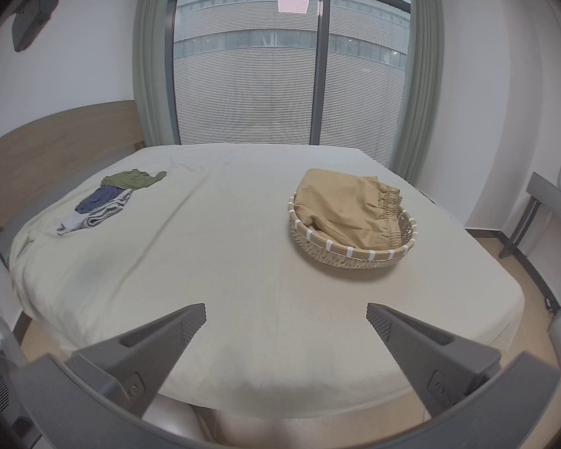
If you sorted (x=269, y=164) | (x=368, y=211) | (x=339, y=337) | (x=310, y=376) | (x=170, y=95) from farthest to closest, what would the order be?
(x=170, y=95) → (x=269, y=164) → (x=368, y=211) → (x=339, y=337) → (x=310, y=376)

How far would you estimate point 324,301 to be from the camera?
254mm

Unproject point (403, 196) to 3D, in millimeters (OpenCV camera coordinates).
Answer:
(520, -118, 619)

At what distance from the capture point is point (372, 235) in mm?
319

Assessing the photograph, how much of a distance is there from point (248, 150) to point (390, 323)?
1.157 m

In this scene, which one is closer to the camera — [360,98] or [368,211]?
[368,211]

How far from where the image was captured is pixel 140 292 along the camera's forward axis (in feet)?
0.802

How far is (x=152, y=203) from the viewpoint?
492 millimetres

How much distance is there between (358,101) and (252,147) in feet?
3.565

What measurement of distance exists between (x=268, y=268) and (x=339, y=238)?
0.473 feet

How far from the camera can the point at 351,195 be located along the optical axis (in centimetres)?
39.9

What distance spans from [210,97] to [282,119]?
74.2 cm

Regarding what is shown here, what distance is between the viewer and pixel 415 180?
4.977ft

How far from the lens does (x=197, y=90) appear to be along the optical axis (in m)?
1.295

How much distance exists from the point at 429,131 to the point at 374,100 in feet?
2.065

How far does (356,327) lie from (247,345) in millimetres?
157

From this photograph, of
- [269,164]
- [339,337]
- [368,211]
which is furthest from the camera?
[269,164]

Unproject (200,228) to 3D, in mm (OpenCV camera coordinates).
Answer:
(-197, 11, 398)

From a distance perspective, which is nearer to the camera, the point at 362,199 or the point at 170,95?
the point at 362,199

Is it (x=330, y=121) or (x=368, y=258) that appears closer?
(x=368, y=258)

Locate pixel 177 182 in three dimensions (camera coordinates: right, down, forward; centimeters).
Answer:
(-41.7, -16.8, 62.3)

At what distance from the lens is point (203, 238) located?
1.214 feet

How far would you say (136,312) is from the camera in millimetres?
215
